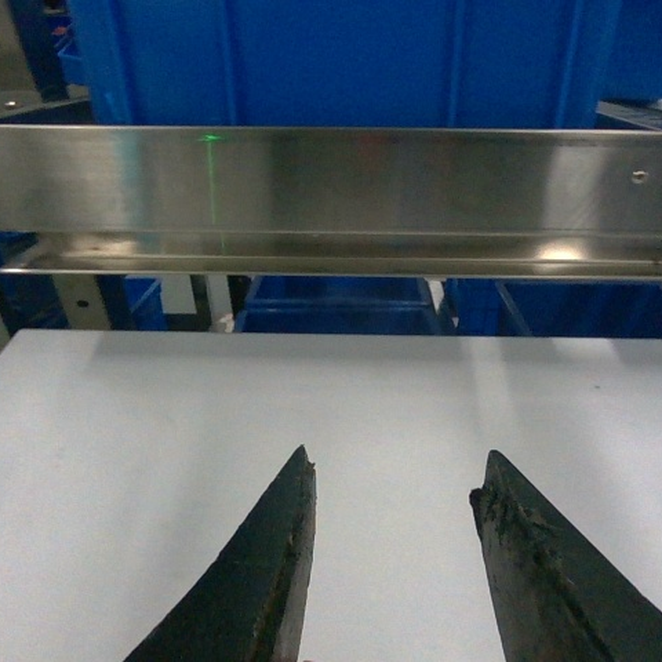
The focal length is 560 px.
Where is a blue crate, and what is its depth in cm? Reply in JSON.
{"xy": [277, 62], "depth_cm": 33.7}
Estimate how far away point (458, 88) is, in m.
0.341
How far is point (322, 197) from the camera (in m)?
0.360
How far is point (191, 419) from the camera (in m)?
0.402
